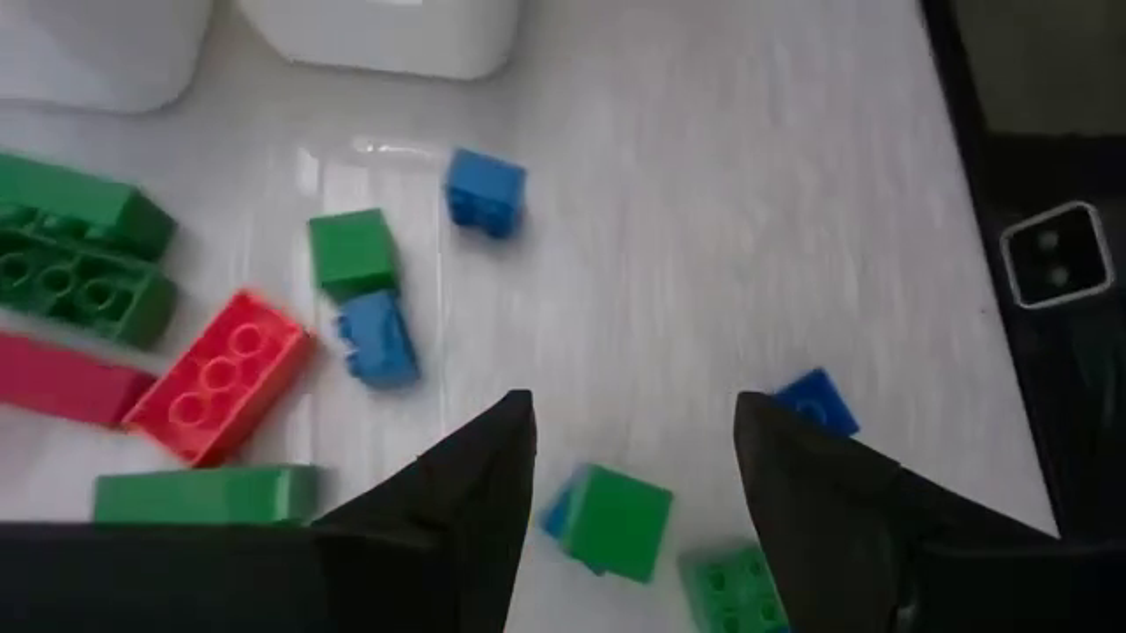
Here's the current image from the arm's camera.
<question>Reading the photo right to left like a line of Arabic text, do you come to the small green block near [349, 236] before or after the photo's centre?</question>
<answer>after</answer>
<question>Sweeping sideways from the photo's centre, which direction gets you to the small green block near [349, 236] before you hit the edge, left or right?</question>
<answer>left</answer>
